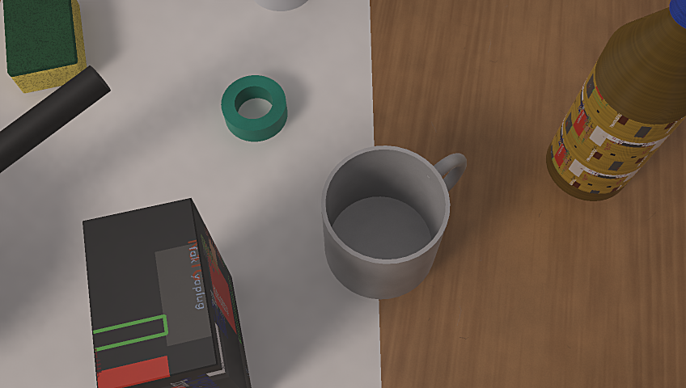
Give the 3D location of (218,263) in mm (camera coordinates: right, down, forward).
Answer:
(-83, 46, 458)

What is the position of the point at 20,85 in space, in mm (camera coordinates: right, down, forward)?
(-276, -93, 591)

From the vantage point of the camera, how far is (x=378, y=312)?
0.524m

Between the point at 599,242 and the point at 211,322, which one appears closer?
the point at 211,322

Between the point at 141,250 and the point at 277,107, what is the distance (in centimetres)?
22.6

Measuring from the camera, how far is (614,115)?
0.455 metres

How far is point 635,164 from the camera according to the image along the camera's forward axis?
0.502m

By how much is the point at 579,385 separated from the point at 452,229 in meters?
0.148

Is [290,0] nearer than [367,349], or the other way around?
[367,349]

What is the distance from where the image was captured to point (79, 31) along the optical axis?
2.027 ft

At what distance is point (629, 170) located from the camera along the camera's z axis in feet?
1.680

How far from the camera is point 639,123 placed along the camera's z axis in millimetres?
448

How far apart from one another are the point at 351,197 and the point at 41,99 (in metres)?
0.289

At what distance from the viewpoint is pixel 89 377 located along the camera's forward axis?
1.657ft

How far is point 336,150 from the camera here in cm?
58.0

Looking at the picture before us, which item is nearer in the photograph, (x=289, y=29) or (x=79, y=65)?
(x=79, y=65)

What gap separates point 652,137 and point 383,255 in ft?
0.687

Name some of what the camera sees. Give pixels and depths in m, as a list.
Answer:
- mug (386, 218): 0.550 m
